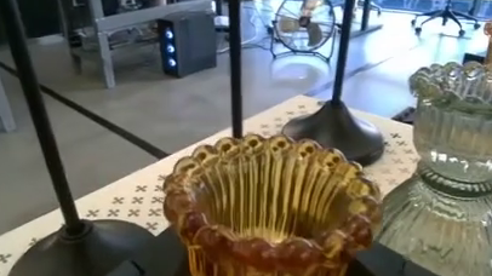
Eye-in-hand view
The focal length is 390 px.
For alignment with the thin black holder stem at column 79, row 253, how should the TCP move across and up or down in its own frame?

It's 6.8 cm to the left and 3.4 cm down in the gripper's frame.

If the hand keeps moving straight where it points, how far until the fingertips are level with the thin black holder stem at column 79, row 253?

Around 4.0 cm to go.

